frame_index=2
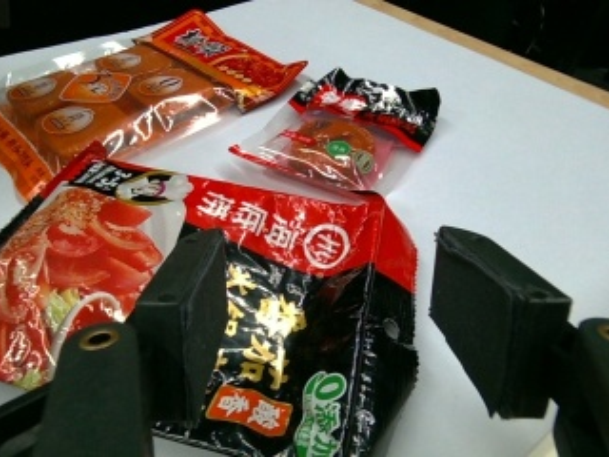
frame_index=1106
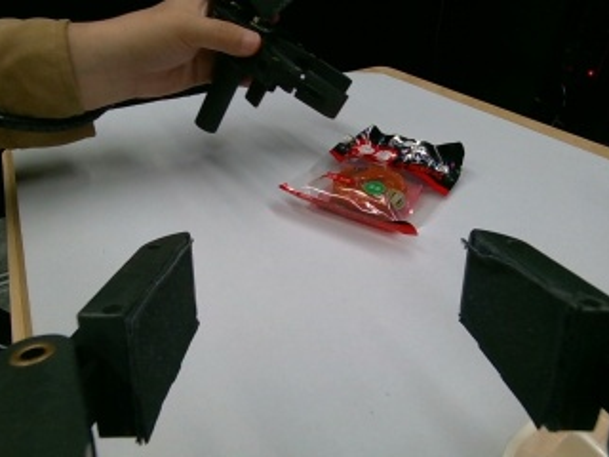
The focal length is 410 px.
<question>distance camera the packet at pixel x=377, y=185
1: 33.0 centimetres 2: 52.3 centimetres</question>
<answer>1</answer>
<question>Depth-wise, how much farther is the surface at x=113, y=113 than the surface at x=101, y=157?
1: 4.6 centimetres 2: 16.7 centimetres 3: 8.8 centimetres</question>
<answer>3</answer>
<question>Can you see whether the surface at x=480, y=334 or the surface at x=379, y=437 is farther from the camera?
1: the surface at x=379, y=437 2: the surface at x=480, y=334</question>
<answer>1</answer>
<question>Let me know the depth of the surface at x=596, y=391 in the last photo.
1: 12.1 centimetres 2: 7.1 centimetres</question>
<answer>2</answer>
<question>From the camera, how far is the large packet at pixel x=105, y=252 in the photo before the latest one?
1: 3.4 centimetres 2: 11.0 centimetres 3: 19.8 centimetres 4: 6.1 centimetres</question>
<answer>3</answer>
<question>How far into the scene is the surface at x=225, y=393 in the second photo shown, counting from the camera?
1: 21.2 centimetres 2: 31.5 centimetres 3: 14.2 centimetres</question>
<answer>1</answer>
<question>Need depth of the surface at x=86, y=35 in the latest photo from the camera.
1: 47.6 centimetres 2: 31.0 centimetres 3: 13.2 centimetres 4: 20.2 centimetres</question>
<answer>2</answer>
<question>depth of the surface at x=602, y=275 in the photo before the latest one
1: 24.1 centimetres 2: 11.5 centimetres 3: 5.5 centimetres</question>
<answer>1</answer>
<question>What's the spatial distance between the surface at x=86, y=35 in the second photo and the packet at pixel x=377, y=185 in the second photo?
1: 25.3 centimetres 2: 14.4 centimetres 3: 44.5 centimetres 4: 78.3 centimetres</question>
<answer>1</answer>
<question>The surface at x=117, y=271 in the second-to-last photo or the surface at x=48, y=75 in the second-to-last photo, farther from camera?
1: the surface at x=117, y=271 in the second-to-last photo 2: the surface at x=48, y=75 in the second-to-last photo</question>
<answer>2</answer>
